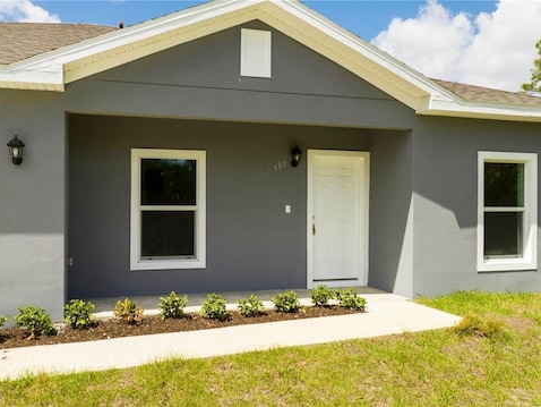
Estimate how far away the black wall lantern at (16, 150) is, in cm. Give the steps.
Edge pixels: (13, 136), (21, 163)
True span ≈ 34.0 cm
Apparent span = √((21 - 13)² + (163 - 136)²) = 28 px
Focal length ≈ 420 px
Depth = focal length × true span / apparent span = 420 × 34.0 / 28 = 510.0 cm
